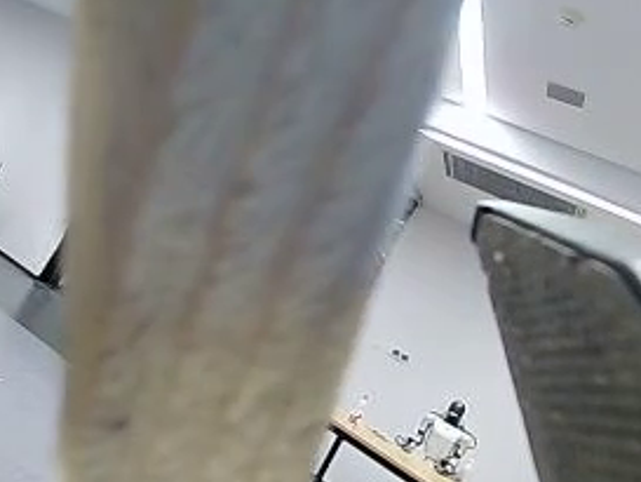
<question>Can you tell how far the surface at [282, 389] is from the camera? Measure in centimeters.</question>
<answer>7.6 centimeters</answer>
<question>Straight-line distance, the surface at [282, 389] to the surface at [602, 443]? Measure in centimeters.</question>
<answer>3.1 centimeters</answer>
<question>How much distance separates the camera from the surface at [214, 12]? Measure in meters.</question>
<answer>0.051 meters</answer>
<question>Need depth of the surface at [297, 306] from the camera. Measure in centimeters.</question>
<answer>7.0 centimeters</answer>
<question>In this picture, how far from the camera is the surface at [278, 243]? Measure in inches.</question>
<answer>2.5 inches</answer>
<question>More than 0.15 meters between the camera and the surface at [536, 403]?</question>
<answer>no</answer>
